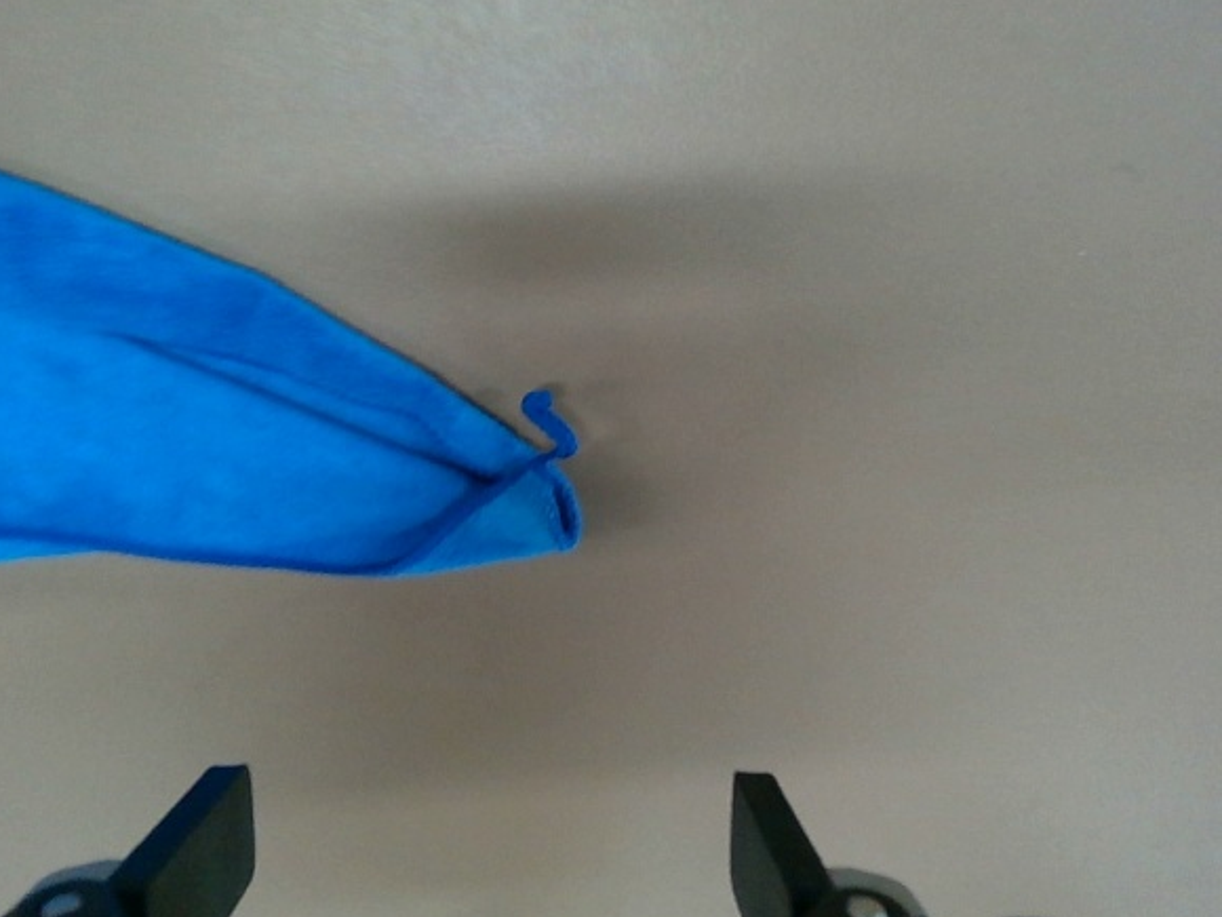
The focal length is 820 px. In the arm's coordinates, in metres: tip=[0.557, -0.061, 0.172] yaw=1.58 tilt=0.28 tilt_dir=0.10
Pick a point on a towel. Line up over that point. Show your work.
Towel: at (100, 384)
Going straight down, the gripper lands at: (509, 486)
Gap right in the picture ≈ -0.152 m
Gap up in the picture ≈ 0.041 m
Picture right, in the arm's axes = (cos(yaw), sin(yaw)) = (cos(1.58), sin(1.58)) = (-0.009, 1.000)
Picture up, in the arm's axes = (-sin(yaw), cos(yaw)) = (-1.000, -0.009)
Move = gap right · picture right + gap up · picture up = -0.152 · (-0.009, 1.000) + 0.041 · (-1.000, -0.009) = (-0.040, -0.152) m
Goal = tip + move = (0.557, -0.061) + (-0.040, -0.152) = (0.517, -0.213) m
Length of the move = √((-0.040)² + (-0.152)²) = 0.157 m
Already lined up (within 0.02 m)? 0.157 ≥ 0.02, so no
